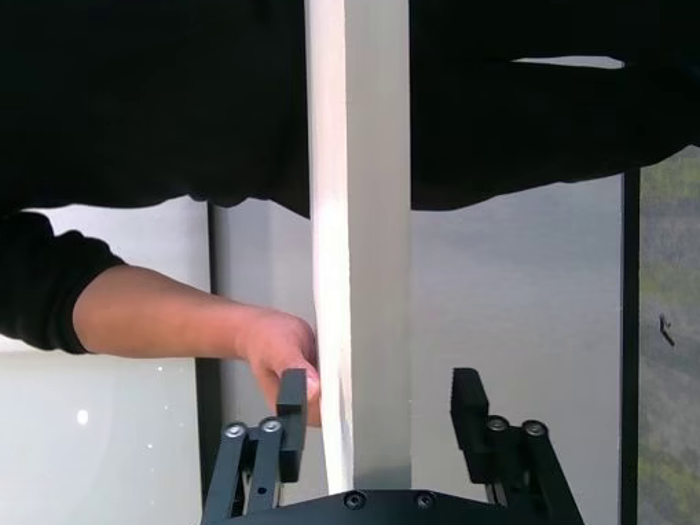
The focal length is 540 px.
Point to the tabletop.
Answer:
[359,191]

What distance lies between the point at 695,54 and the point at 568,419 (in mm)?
962

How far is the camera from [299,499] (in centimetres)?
126.6

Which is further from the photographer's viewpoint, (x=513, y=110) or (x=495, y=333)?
(x=495, y=333)

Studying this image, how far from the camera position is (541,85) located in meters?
0.604

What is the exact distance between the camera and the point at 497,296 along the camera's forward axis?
1.276 meters

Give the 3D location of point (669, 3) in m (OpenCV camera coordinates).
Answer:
(0.327, -0.266, 0.545)

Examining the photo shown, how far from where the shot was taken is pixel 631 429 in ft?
4.349

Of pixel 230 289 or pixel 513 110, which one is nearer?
pixel 513 110

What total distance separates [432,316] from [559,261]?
0.333 metres

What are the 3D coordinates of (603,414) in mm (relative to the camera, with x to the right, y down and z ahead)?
(623, 374, 1334)

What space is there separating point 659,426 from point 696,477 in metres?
0.133

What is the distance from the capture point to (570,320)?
4.277 feet

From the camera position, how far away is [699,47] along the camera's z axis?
0.592 m

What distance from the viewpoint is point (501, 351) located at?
1.288m

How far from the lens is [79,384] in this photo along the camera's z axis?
1.190m

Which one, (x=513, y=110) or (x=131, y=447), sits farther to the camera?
(x=131, y=447)

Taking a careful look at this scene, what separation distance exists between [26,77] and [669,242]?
1.226 m
